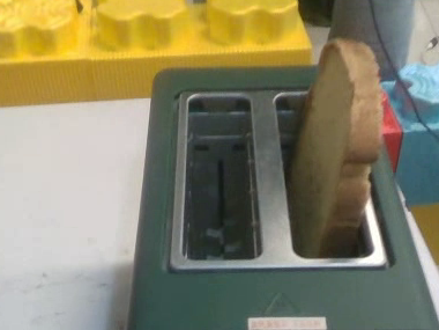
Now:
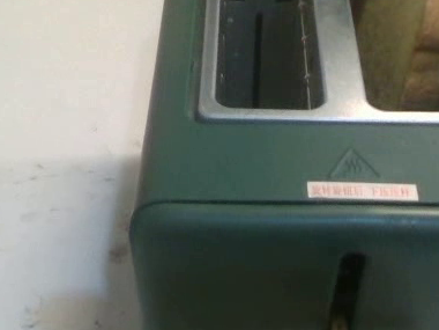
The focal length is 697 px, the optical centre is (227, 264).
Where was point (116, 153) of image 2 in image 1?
[109, 260]
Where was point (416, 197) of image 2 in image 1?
[325, 327]
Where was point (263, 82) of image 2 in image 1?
[227, 209]
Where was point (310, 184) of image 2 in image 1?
[250, 320]
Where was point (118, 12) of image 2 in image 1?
[107, 133]
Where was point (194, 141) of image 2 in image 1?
[167, 288]
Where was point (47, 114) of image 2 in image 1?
[49, 228]
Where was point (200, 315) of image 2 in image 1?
out of view
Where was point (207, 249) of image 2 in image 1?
out of view
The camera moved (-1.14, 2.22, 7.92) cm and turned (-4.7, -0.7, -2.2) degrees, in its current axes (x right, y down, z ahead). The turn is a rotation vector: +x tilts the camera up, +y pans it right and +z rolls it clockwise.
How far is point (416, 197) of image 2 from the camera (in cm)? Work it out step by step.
Match in image 1: (325, 327)
Lens distortion: small
With the camera's turn undone = (325, 327) rotated by (4.7, 0.7, 2.2) degrees = (332, 274)
Parallax in x = 332 - 416 = -84 px
Pixels from centre = 332 - 227 = 105 px
Depth = (focal length * move right - pixels from centre * move ahead) / parallax = (697 * (-1.14) - 105 * 7.92) / (-84) = (-794.58 - 831.6) / (-84) = -1626.18 / (-84) = 19.4 cm
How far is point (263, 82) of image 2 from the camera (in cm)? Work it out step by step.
Match in image 1: (227, 209)
Lens distortion: small
With the camera's turn undone = (227, 209) rotated by (4.7, 0.7, 2.2) degrees = (239, 151)
Parallax in y = 151 - 82 = 69 px
Pixels from centre = 151 - 264 = -113 px
Depth = (focal length * move down - pixels from centre * move ahead) / parallax = (697 * 2.22 - (-113) * 7.92) / 69 = (1547.34 - (-894.96)) / 69 = 2442.3 / 69 = 35.4 cm
